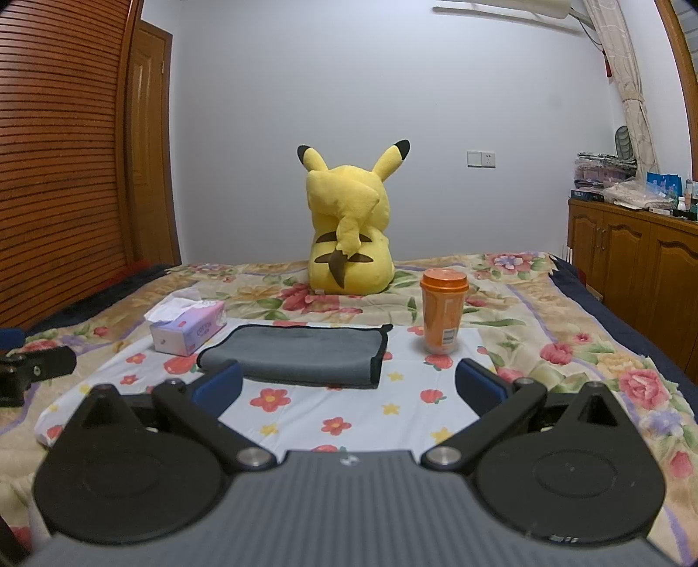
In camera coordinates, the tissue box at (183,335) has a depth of 52.1 centimeters.
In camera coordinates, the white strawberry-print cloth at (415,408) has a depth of 39.9 centimeters.
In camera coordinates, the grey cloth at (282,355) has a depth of 51.1 centimeters.
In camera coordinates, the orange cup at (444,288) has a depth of 48.8 centimeters.
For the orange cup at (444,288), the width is 6.5 centimeters.
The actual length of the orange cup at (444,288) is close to 14.3 centimeters.
